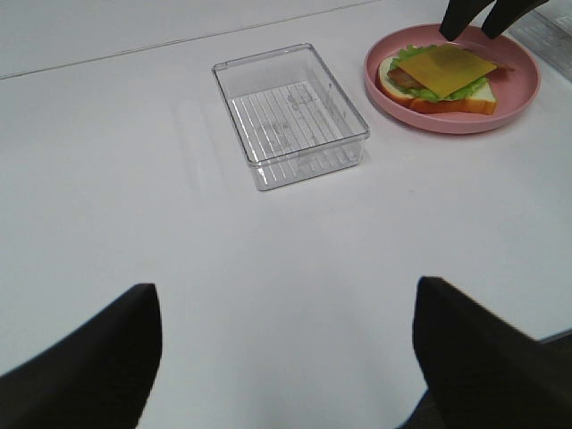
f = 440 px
Could you estimate how far point x=285, y=42 is from the camera? A rough figure will do. Tell me briefly.
Somewhere near 0.67 meters.

camera to point x=371, y=366 distance pls
A rough figure will do. Answer in a sentence.
That's 0.35 meters.

Say whether point x=278, y=206 sits closer to the lens than point x=335, y=306 does.
no

Give me the range from the camera to point x=419, y=29. A rough figure will do. Tell me briefly.
0.62 meters.

In this picture, how far from the camera is point x=111, y=216? A rough figure will do. Tell me briefly.
Roughly 0.47 meters.

Give the depth of point x=347, y=349 relative to the camera. A rough figure will do. Tell me briefly.
0.36 meters, roughly.

